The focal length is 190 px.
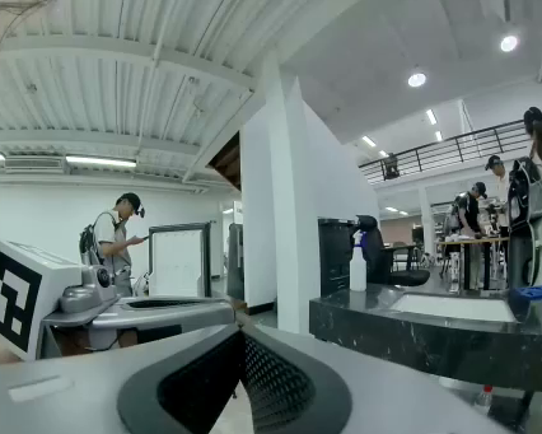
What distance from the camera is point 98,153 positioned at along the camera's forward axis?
2.501 metres

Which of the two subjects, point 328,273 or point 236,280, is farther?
point 236,280

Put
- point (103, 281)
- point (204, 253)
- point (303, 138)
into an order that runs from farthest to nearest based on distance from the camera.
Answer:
point (303, 138), point (204, 253), point (103, 281)

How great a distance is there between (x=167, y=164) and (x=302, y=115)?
121.26 inches

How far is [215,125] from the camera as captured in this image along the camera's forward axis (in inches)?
95.56

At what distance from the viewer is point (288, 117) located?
1351 mm

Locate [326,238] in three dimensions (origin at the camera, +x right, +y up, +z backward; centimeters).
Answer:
(48.0, -18.1, -164.0)

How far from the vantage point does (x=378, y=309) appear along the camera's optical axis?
22.13 inches

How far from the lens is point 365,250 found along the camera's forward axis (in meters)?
1.848

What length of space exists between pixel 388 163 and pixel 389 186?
0.930 meters

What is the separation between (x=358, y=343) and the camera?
0.543 meters

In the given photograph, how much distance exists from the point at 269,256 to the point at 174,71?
2.242 metres

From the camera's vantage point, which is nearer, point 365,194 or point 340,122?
point 365,194

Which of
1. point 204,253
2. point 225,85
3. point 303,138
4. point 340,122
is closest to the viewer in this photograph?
point 204,253

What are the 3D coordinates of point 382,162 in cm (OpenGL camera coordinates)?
(367.9, 184.0, -597.8)

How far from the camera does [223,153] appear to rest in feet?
10.351

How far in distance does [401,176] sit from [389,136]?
176.5cm

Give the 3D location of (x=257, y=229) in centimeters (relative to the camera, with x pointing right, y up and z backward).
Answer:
(-14.9, -14.2, -215.9)

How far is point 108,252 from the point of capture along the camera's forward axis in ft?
3.528

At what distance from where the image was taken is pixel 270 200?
7.627 ft

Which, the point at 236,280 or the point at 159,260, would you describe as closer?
the point at 159,260

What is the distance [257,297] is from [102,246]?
1.629 meters

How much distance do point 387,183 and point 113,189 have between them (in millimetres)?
7201
